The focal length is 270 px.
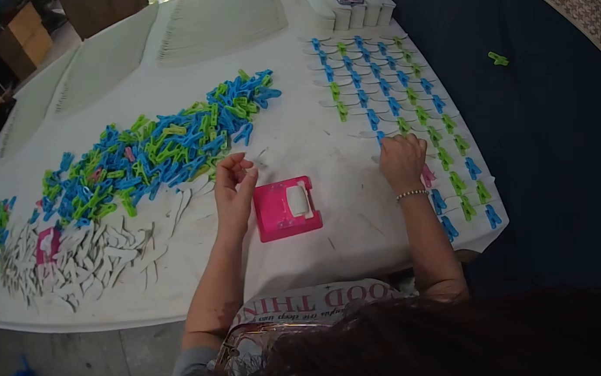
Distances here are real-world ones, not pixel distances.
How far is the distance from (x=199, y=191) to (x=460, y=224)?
1.748 ft

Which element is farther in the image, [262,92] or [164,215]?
[262,92]

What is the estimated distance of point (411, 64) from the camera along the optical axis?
638mm

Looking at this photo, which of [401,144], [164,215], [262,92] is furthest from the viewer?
[262,92]

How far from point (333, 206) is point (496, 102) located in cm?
47.6

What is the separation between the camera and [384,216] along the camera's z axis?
489mm

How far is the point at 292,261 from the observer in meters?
0.461

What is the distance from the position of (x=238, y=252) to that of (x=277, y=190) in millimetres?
133

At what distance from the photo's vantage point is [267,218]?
45.6 cm

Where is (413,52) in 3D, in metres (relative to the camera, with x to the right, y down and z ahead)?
(0.315, -0.396, 0.648)

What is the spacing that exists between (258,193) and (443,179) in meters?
0.379

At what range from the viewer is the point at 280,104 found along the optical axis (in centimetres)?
59.3

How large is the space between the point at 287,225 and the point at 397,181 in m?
0.206

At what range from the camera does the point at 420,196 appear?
43.2 centimetres

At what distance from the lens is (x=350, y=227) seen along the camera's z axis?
1.589 ft

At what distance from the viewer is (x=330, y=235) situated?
47.9 centimetres

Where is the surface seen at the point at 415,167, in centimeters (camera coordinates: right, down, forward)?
(20.3, -3.9, 44.3)

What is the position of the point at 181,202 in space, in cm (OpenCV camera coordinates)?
(-23.8, 2.6, 49.8)

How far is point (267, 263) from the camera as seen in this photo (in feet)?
1.515

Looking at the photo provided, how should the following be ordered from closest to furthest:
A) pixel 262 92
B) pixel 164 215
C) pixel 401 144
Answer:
pixel 401 144
pixel 164 215
pixel 262 92

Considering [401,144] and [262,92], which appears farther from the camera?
[262,92]

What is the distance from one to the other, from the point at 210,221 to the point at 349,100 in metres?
0.399
